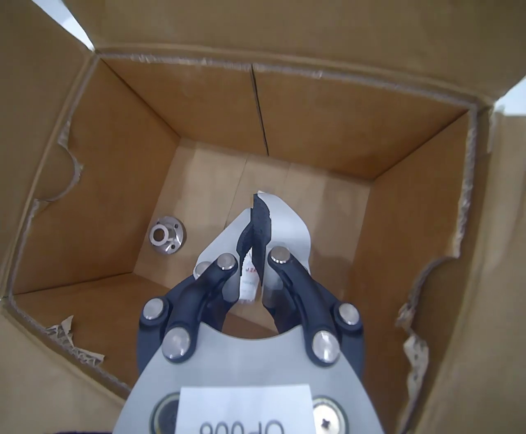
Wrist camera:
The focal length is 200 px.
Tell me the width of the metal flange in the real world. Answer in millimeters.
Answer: 48
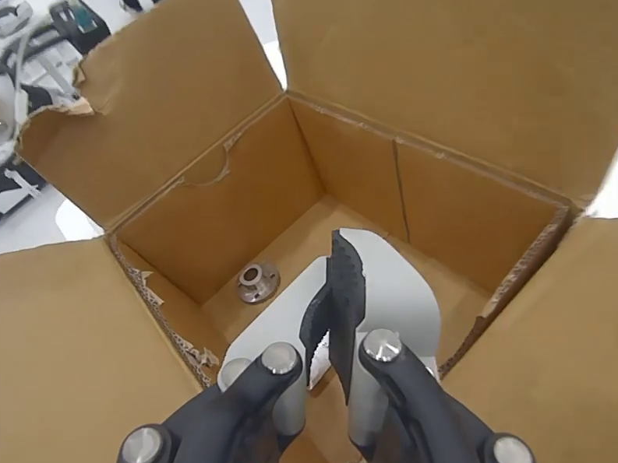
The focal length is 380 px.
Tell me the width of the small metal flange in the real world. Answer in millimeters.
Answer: 47
